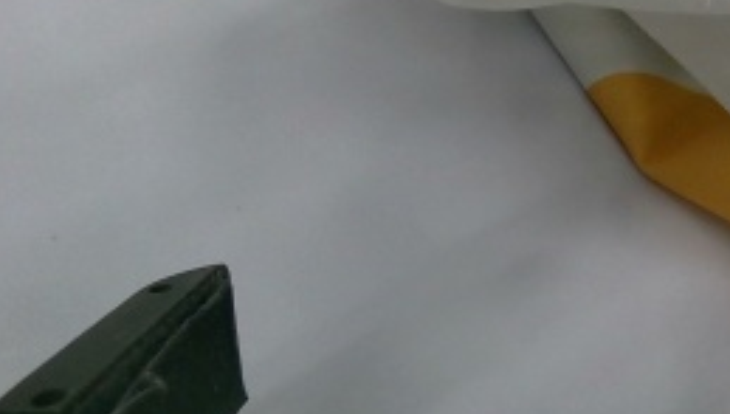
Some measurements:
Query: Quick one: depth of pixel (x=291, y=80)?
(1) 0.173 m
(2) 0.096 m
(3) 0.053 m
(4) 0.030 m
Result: (1) 0.173 m
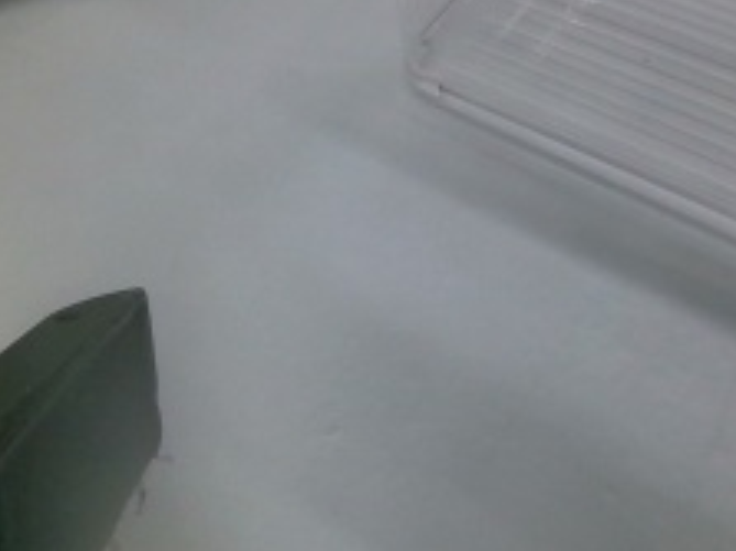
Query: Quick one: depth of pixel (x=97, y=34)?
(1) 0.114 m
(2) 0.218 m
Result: (2) 0.218 m
